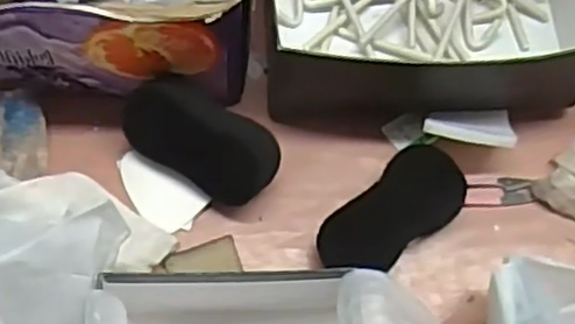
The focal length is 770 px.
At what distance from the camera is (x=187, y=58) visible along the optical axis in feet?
1.99

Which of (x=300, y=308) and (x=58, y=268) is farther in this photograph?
(x=300, y=308)

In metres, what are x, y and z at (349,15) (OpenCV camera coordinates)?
(0.052, -0.126, 0.693)

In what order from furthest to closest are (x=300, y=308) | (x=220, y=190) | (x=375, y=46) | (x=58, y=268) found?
(x=375, y=46) → (x=220, y=190) → (x=300, y=308) → (x=58, y=268)

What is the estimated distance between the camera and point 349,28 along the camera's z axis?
0.70 m

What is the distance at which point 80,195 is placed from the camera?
0.61 m

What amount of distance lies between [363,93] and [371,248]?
13.6cm

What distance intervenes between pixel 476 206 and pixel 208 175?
8.64 inches

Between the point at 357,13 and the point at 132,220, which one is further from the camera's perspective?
the point at 357,13

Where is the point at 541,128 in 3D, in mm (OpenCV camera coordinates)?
(212, -27, 685)

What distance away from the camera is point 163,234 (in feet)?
2.00

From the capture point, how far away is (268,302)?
56.0cm

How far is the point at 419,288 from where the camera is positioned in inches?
24.04

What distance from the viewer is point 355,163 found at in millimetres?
664

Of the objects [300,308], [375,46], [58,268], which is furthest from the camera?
[375,46]

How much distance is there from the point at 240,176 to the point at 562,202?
0.26 metres

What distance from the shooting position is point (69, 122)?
0.66m

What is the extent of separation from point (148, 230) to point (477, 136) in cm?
27.2

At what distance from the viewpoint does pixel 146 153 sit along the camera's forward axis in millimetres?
624

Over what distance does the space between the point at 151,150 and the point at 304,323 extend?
0.609 ft

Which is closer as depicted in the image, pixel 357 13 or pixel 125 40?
pixel 125 40

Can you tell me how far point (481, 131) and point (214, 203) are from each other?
8.65 inches

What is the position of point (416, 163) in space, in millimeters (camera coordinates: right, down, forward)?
(98, 2, 616)
